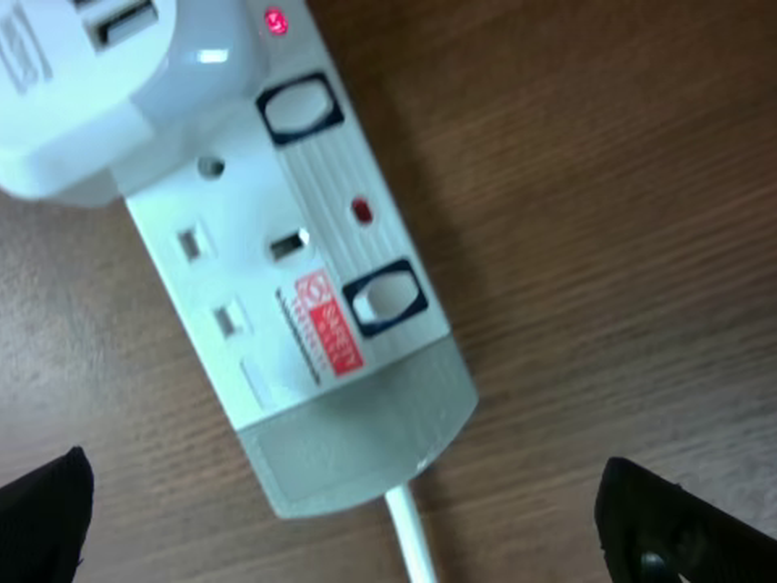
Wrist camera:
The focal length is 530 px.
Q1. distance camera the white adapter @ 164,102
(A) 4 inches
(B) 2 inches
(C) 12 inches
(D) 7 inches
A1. (A)

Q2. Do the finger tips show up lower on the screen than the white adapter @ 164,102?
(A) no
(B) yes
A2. (B)

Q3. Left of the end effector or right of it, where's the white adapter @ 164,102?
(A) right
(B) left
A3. (B)

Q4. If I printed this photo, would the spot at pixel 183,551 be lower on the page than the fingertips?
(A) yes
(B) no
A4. (A)

